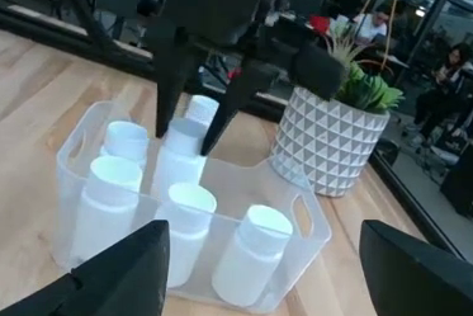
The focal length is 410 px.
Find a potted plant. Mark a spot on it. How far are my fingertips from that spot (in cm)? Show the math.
Where the fingertips would meet: pixel (274, 243), depth ≈ 10.9 cm
Potted plant: pixel (330, 130), depth ≈ 51.3 cm
Ahead = object depth − fingertip depth = 51.3 − 10.9 = 40.4 cm
Right of the fingertips ≈ 10.8 cm
Down from the fingertips ≈ -7.2 cm
Total distance = √(ahead² + right² + down²) = √(40.4² + 10.8² + (-7.2)²) = 42.4 cm
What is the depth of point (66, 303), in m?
0.062
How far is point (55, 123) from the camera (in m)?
0.465
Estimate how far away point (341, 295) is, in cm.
38.2
